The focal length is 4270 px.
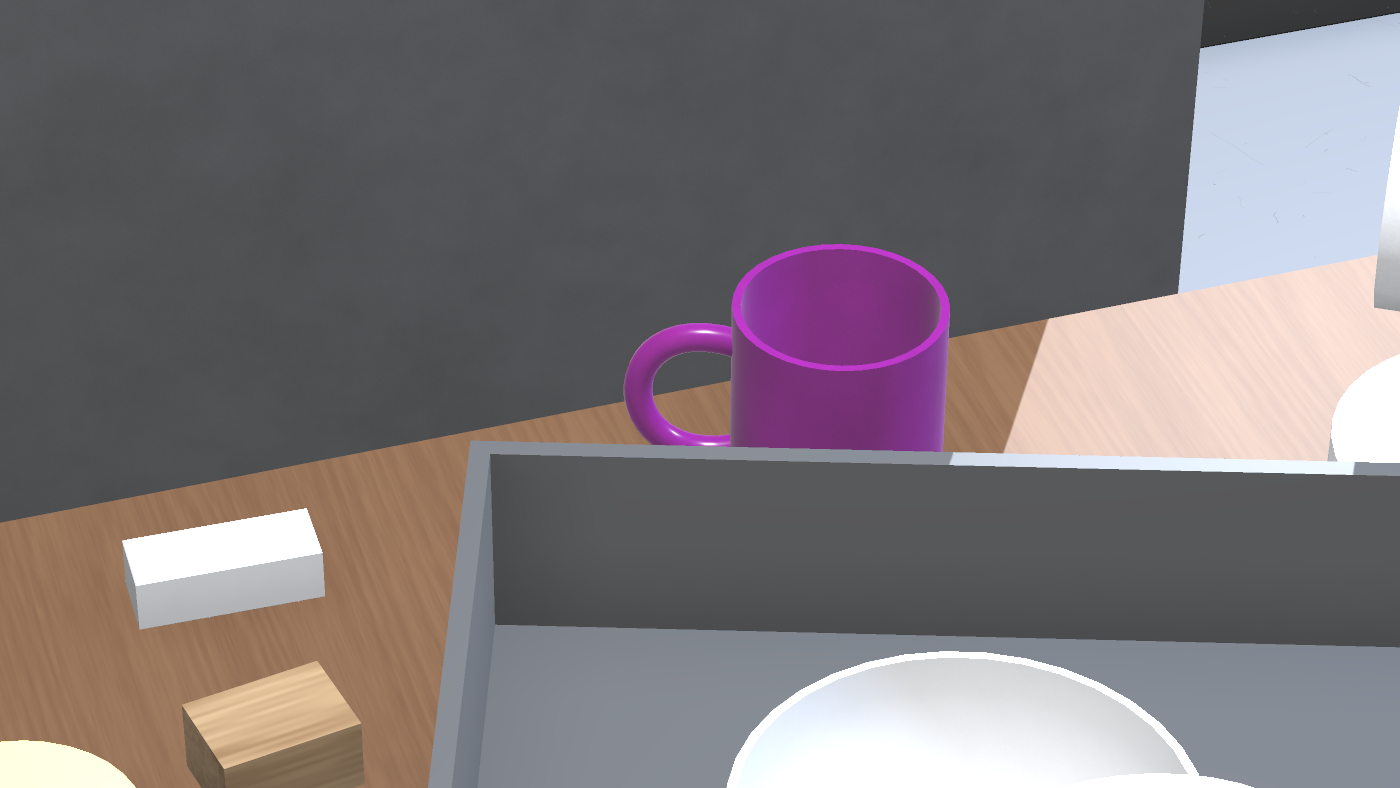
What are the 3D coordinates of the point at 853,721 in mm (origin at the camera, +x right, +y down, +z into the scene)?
(48, 102, 1335)

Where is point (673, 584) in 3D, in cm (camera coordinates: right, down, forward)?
(-0.9, 6.3, 141.6)

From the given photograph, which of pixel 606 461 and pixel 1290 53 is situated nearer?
pixel 606 461

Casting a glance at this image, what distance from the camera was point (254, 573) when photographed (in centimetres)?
143.0

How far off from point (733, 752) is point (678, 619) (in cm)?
6.4

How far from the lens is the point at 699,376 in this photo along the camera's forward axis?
78.16 inches

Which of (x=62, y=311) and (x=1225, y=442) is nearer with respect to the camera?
(x=1225, y=442)

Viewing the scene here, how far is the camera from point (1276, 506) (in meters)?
1.389

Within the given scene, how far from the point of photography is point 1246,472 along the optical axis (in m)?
1.381

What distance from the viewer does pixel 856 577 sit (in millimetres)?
1412

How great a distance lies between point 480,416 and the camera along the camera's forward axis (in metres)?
1.957

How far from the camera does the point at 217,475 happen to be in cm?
192.8

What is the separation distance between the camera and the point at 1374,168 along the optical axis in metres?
3.073

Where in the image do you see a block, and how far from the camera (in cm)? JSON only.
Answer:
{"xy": [275, 734], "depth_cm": 134.9}

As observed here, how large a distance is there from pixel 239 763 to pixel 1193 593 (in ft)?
1.049

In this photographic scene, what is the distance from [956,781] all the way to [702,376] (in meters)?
0.660

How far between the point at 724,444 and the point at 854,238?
0.504m
